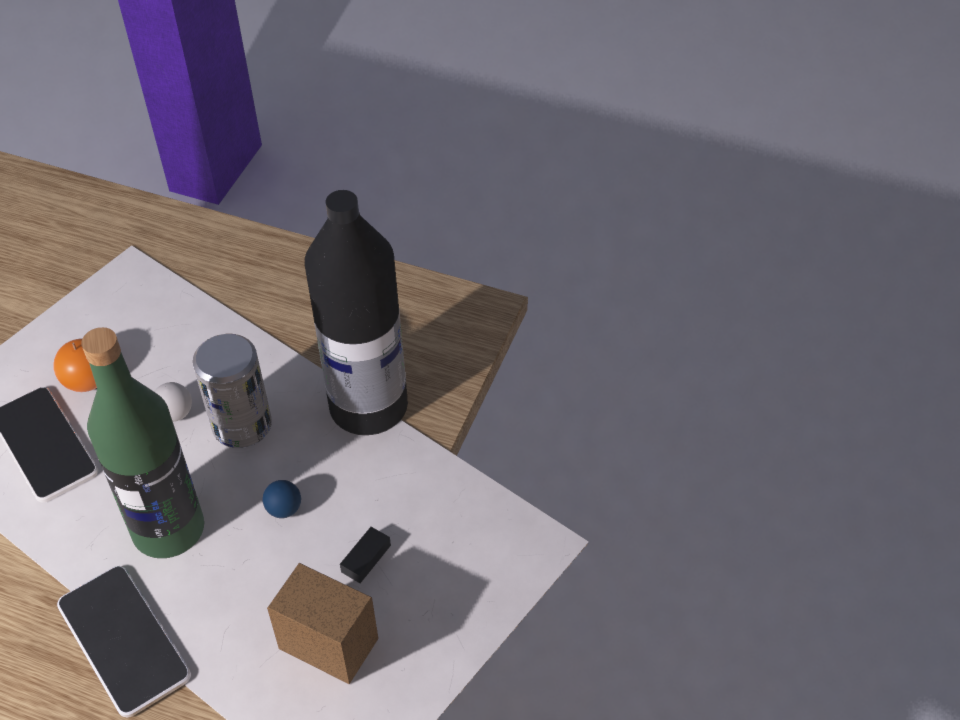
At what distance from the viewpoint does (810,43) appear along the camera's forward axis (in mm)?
3077

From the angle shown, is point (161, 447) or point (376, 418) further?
point (376, 418)

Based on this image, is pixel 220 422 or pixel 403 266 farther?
pixel 403 266

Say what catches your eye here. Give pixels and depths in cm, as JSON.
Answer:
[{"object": "block", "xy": [365, 554], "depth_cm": 133.8}, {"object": "box", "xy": [323, 622], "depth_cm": 121.6}]

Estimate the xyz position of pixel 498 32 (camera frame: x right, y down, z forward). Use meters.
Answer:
(0.043, -0.769, 3.121)

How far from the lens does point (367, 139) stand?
2.890m

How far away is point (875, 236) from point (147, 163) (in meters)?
1.531

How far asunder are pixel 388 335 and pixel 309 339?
22.4cm

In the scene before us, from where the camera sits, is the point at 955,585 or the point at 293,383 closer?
the point at 293,383

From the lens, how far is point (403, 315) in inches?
61.62

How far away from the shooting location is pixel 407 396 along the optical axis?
1.489 m

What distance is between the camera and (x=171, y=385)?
1.446m

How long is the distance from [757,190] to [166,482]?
1.801 m

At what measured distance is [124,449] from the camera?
3.976 feet

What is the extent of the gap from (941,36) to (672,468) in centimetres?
141.2

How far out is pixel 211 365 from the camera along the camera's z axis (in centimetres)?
136.0

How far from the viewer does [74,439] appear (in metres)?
1.445

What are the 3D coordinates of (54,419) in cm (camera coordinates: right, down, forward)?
(-46.8, 6.5, 146.2)
